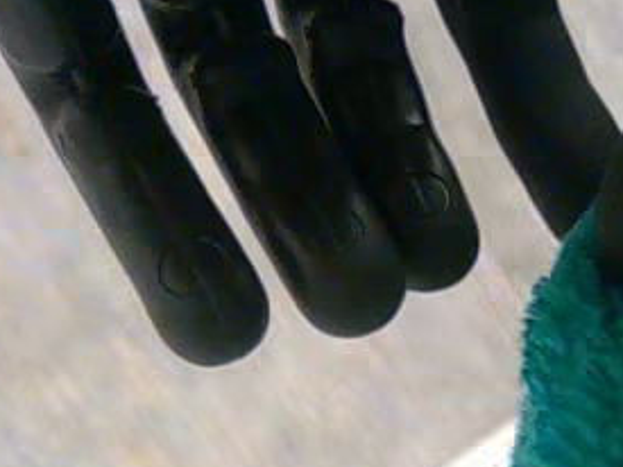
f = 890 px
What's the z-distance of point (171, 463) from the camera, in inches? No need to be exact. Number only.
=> 27
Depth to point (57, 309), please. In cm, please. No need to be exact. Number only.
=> 67
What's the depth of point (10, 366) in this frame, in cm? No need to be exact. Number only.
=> 66
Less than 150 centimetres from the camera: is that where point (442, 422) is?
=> Yes
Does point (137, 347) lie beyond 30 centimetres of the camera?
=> Yes
